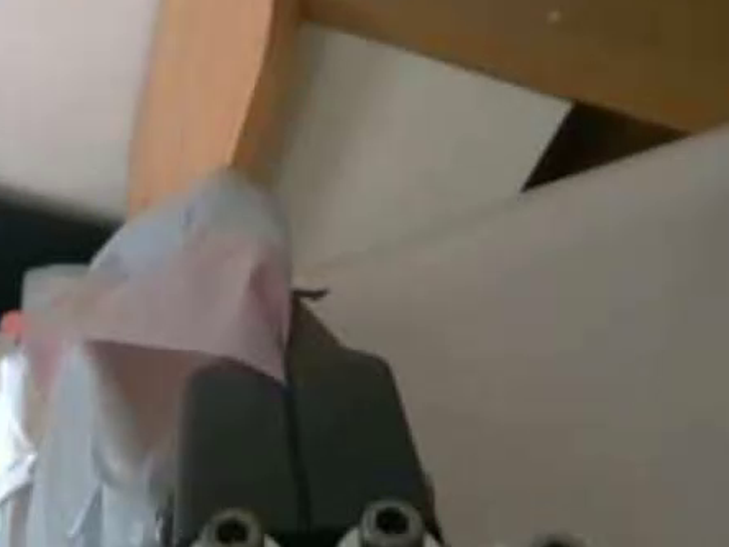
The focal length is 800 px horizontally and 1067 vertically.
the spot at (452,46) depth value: 0.383 metres
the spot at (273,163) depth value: 0.397 metres
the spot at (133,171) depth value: 0.721 metres
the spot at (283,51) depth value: 0.344 metres
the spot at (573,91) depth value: 0.410 metres
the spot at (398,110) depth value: 0.398 metres
